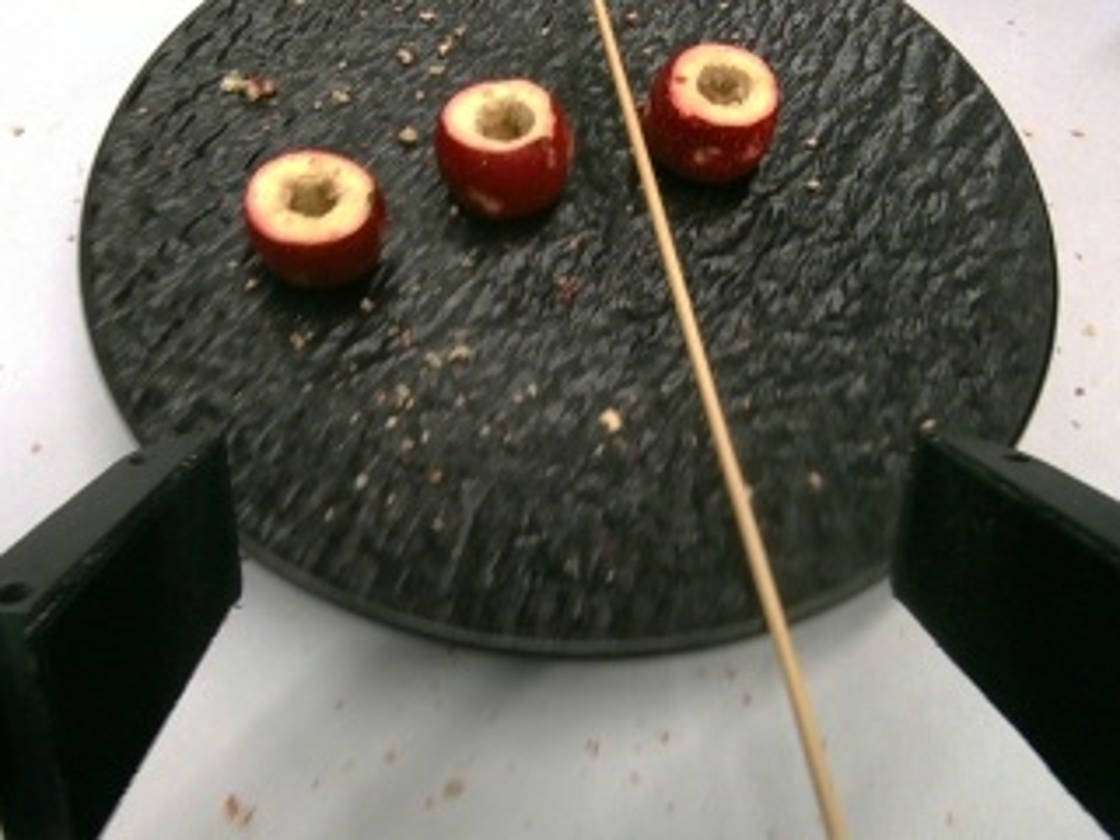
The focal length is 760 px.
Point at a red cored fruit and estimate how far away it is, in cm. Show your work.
Pixel: (505, 134)
Endpoints: (435, 150), (572, 150)
Apparent span = 572 - 435 = 137 px
True span: about 3.0 cm
Depth = focal length * true span / apparent span = 760 * 3.0 / 137 = 16.6 cm
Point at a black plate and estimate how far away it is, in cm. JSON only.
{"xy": [516, 530], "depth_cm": 14.0}
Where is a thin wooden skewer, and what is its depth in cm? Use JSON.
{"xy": [750, 537], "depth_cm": 13.5}
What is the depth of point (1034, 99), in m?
0.21
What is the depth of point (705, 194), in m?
0.18
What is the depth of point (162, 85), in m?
0.18
